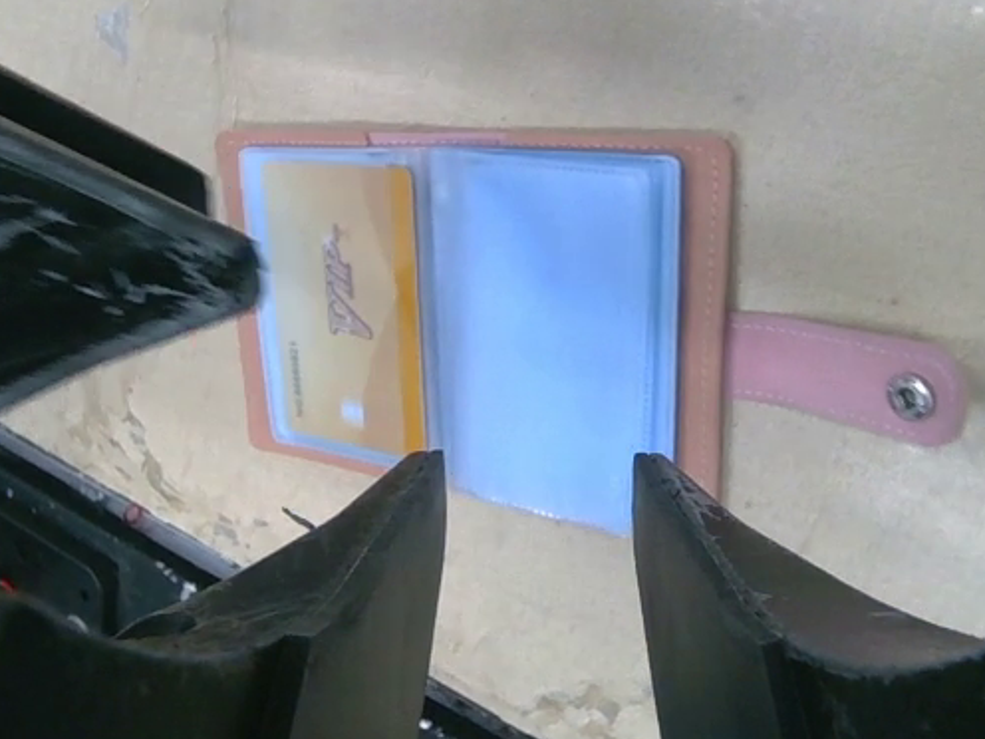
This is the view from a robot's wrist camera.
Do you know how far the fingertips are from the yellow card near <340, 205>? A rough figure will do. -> 0.13 metres
